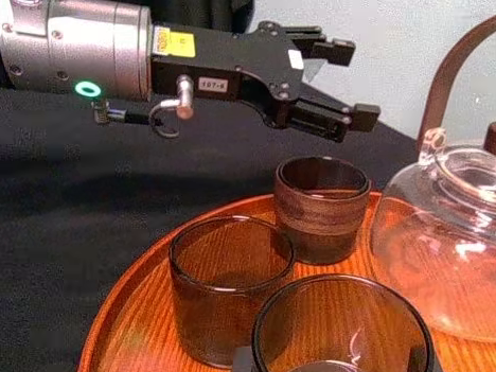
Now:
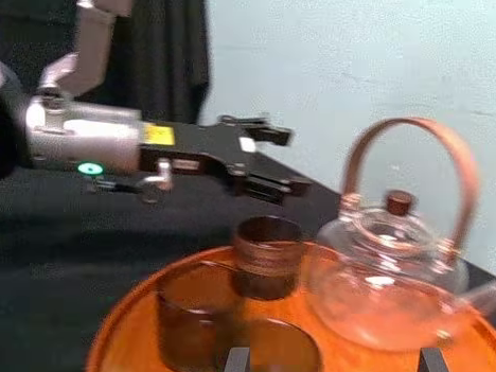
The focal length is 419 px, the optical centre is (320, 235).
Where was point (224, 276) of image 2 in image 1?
[261, 233]
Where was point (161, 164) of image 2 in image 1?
[180, 84]
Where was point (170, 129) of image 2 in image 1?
[191, 37]
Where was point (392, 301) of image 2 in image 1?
[488, 275]
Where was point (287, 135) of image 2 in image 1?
[350, 50]
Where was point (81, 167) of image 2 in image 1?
[77, 88]
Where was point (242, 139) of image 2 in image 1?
[288, 52]
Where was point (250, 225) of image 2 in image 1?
[296, 168]
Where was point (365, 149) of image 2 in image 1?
[462, 63]
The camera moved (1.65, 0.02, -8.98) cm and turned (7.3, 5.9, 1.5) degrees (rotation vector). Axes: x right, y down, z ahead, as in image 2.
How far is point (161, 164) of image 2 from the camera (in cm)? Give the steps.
Match in image 1: (180, 84)
Lens distortion: small
Corrected for the turn = (180, 84) rotated by (-7.3, -5.9, -1.5) degrees = (133, 141)
Disparity in x = 133 - 161 = -28 px
Pixels from centre = 133 - 320 = -187 px
Depth = (focal length × move right - pixels from centre × move ahead) / disparity = (419 × 1.65 - (-187) × (-8.98)) / (-28) = (691.35 - 1679.26) / (-28) = -987.91 / (-28) = 35.3 cm
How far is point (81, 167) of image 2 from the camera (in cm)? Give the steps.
Match in image 1: (77, 88)
Lens distortion: small
Corrected for the turn = (77, 88) rotated by (-7.3, -5.9, -1.5) degrees = (22, 145)
Disparity in x = 22 - 81 = -59 px
Pixels from centre = 22 - 320 = -298 px
Depth = (focal length × move right - pixels from centre × move ahead) / disparity = (419 × 1.65 - (-298) × (-8.98)) / (-59) = (691.35 - 2676.04) / (-59) = -1984.69 / (-59) = 33.6 cm
